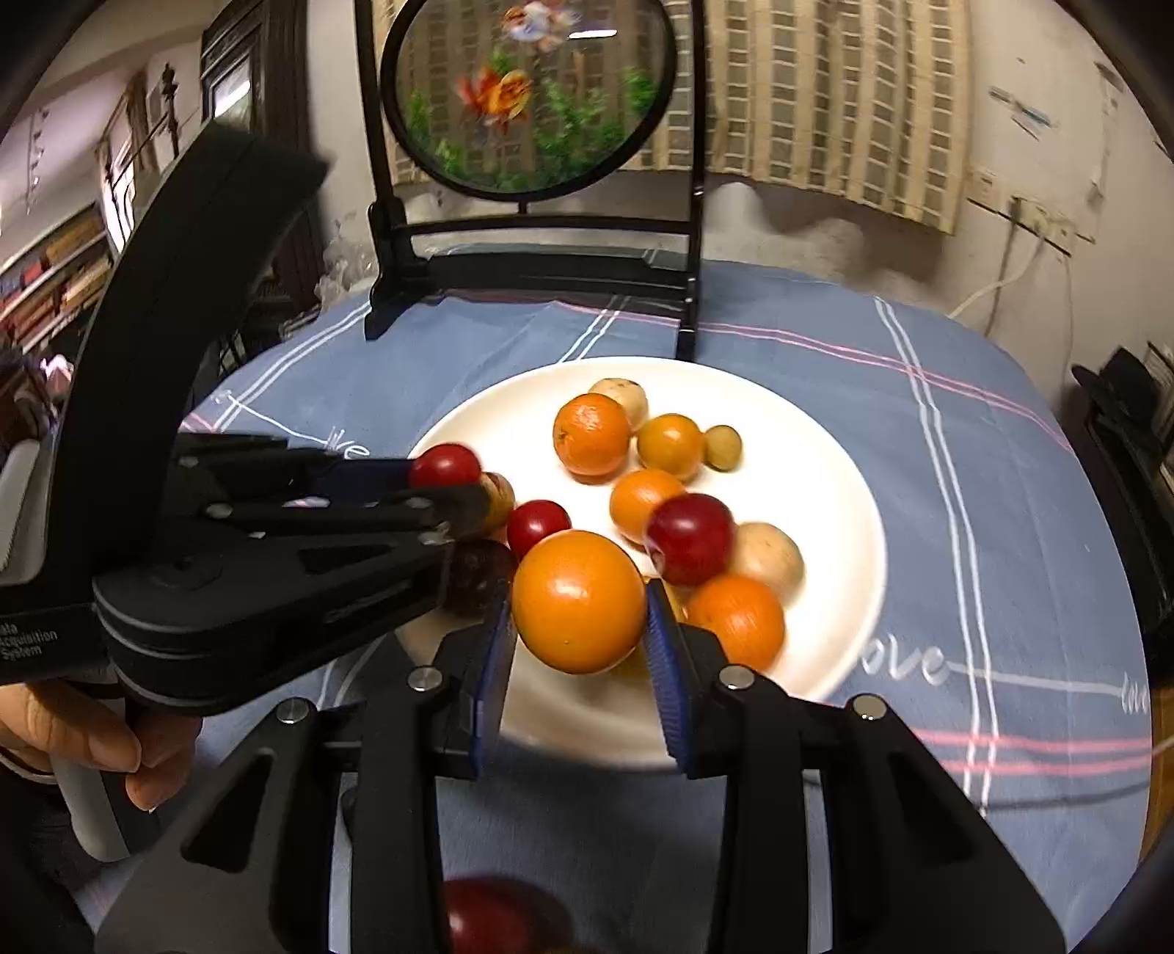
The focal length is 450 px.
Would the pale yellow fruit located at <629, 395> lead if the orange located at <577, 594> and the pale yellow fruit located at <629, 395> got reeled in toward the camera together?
No

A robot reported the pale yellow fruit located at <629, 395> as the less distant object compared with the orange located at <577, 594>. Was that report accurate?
No

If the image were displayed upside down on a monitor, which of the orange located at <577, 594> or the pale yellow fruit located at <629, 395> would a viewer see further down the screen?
The pale yellow fruit

